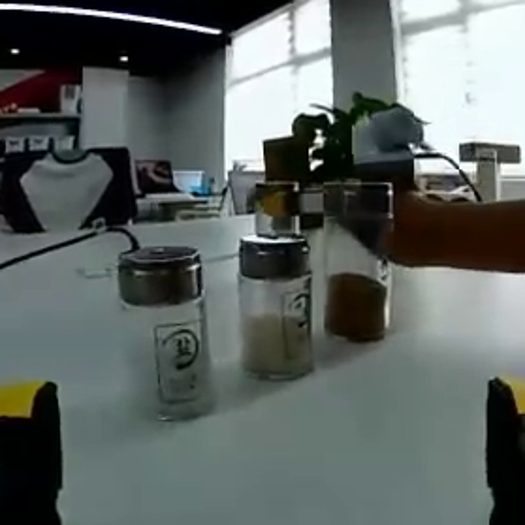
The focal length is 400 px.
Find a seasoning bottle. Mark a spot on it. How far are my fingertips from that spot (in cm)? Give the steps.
Where the fingertips would meet: pixel (268, 365), depth ≈ 12.4 cm
Seasoning bottle: pixel (273, 262), depth ≈ 22.7 cm
Forward = object depth − fingertip depth = 22.7 − 12.4 = 10.3 cm
Right of the fingertips ≈ 0.1 cm
Down from the fingertips ≈ -2.2 cm
Distance = √(forward² + right² + down²) = √(10.3² + 0.1² + (-2.2)²) = 10.5 cm
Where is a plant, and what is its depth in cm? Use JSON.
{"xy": [328, 130], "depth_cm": 104.1}
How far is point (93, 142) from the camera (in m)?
4.692
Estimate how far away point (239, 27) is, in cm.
403.4
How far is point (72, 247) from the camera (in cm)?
72.5
